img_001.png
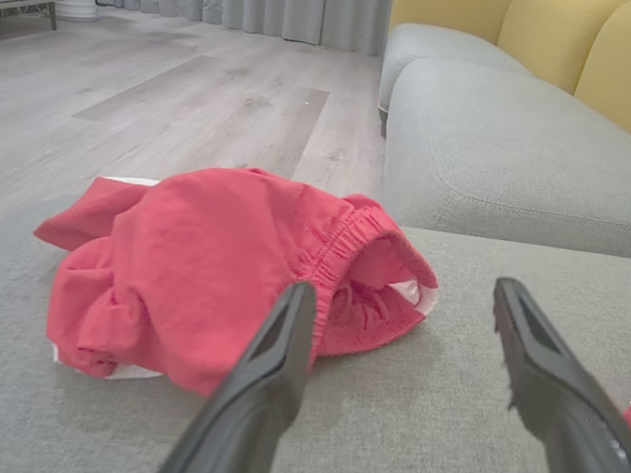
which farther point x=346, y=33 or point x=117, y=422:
point x=346, y=33
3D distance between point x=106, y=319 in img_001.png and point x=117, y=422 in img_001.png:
1.8 inches
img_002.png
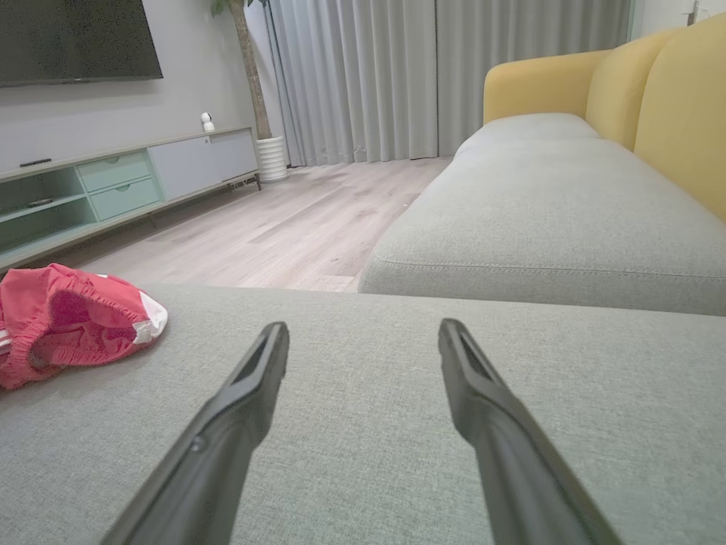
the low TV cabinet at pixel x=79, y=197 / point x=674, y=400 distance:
93.2 inches
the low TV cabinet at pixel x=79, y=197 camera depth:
73.7 inches
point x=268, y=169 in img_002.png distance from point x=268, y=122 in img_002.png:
22.5 inches
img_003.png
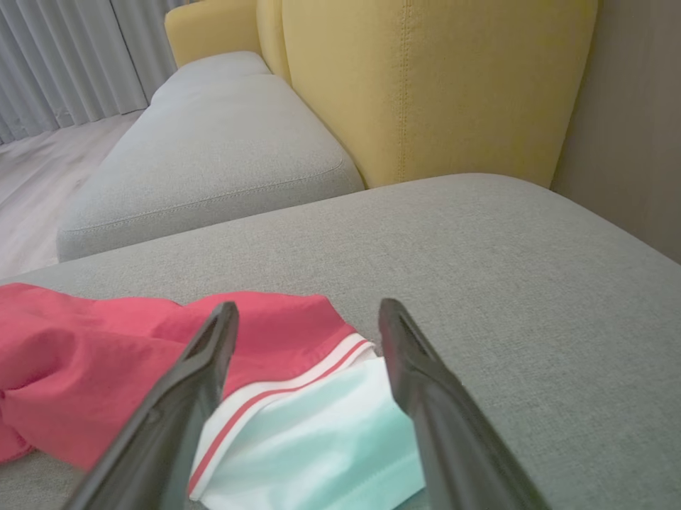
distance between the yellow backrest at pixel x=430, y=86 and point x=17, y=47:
151.3 inches
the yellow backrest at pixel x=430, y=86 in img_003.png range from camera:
20.0 inches
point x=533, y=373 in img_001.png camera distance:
2.8 inches
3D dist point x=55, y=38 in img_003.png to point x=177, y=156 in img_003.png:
129.8 inches
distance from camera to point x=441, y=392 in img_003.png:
3.0 inches
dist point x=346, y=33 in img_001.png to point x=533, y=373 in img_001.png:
149.4 inches
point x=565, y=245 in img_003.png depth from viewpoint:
12.6 inches
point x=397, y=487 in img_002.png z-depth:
7.2 inches
